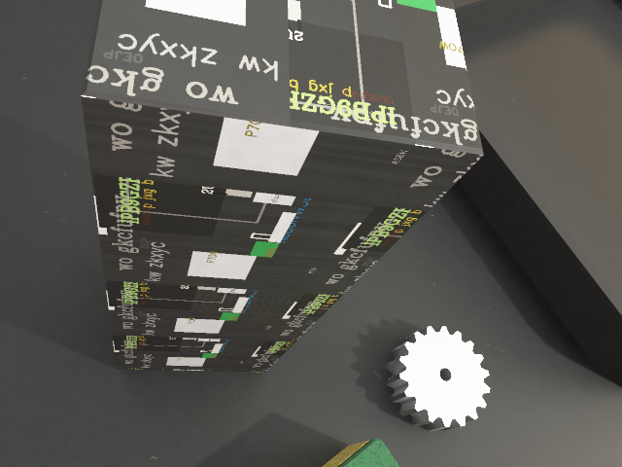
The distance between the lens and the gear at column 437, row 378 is 28 centimeters.
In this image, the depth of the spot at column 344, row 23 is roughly 11 centimeters.
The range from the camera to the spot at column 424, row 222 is 34 centimeters.
